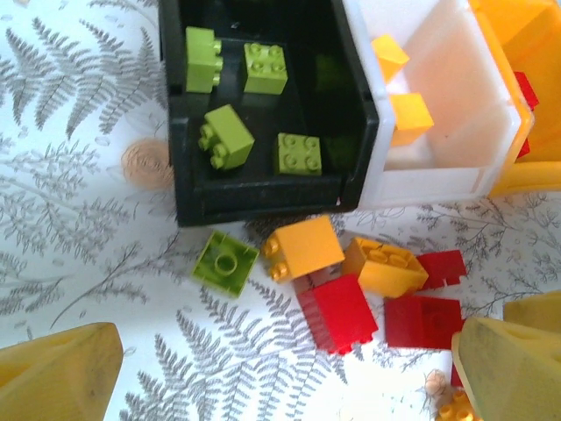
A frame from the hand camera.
Which direction word would mislead someone about where the red block at pixel [337, 313] is relative to the green lego at pixel [226, 260], right or left?
A) left B) right
=> A
If a tape measure were stretched from the green lego at pixel [226, 260] to the red block at pixel [337, 313], which way would it unroll in the image, right or left?
A) right B) left
=> A
